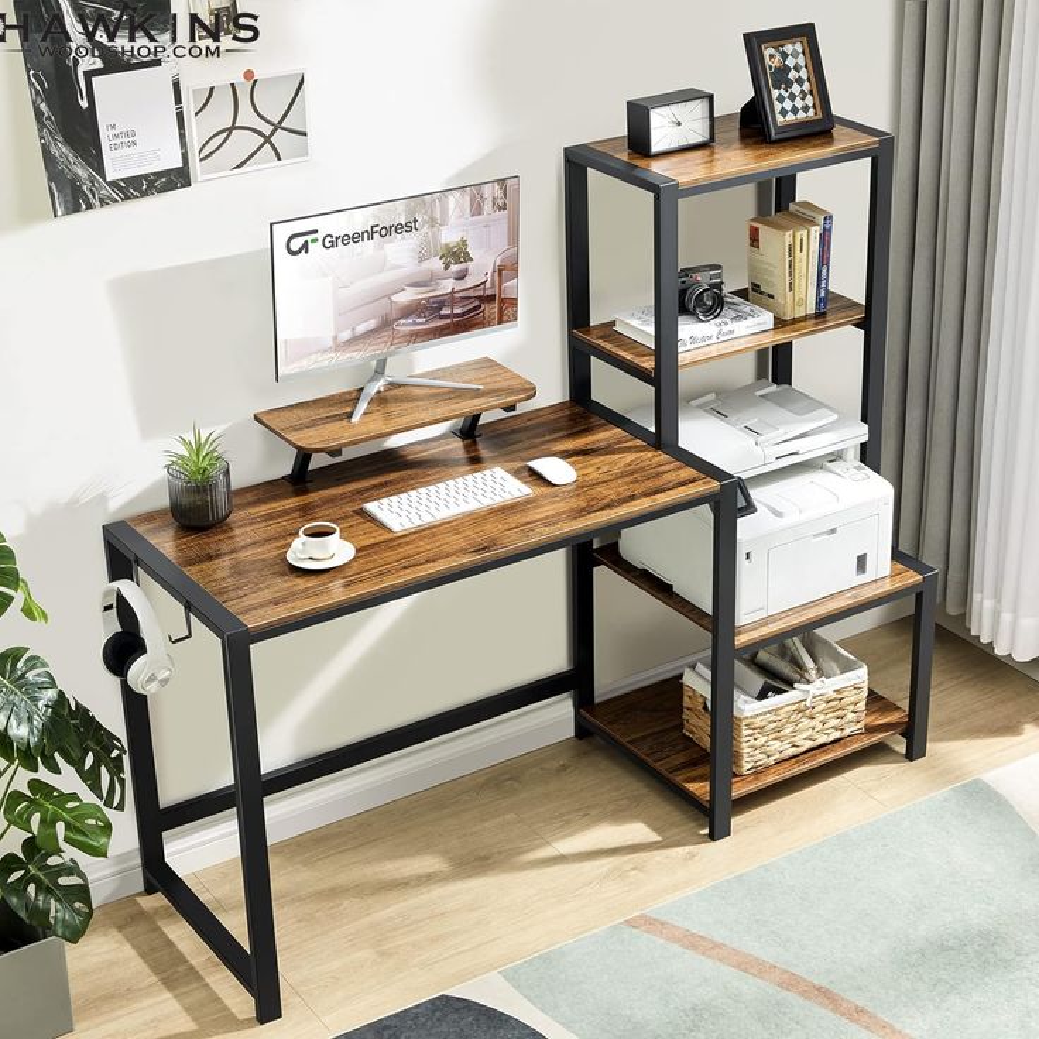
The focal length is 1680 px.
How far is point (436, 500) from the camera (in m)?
3.074
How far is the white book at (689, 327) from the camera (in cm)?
333.2
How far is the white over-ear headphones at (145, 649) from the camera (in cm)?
286.5
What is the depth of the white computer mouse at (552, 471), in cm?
315.6
